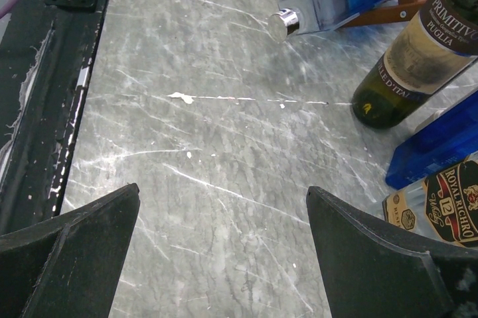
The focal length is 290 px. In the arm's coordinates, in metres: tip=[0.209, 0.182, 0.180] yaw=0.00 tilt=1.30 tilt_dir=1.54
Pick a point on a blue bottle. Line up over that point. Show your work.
Blue bottle: pixel (472, 125)
Spot straight below the gripper: (210, 242)
Gap right in the image ≈ 0.221 m
Gap up in the image ≈ 0.083 m
Image right, in the arm's axes = (cos(yaw), sin(yaw)) = (cos(0.00), sin(0.00)) = (1.000, 0.000)
Image up, in the arm's axes = (-sin(yaw), cos(yaw)) = (0.000, 1.000)
Move = gap right · image right + gap up · image up = 0.221 · (1.000, 0.000) + 0.083 · (0.000, 1.000) = (0.221, 0.083) m
New position = tip + move = (0.209, 0.182) + (0.221, 0.083) = (0.430, 0.265) m
Distance to move = √(0.221² + 0.083²) = 0.236 m
Lined up before moving (within 0.02 m)? 0.236 ≥ 0.02, so no
